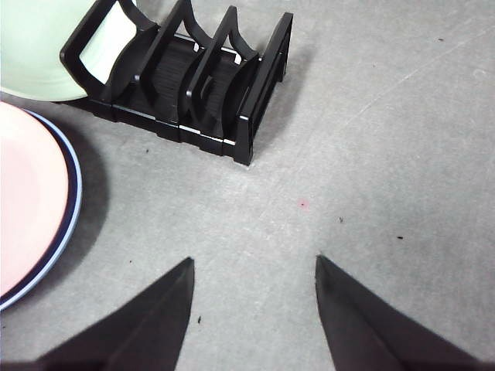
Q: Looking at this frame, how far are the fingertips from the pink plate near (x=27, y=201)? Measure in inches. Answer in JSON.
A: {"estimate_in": 11.2}
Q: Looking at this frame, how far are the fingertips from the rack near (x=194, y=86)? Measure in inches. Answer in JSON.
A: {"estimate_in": 7.5}
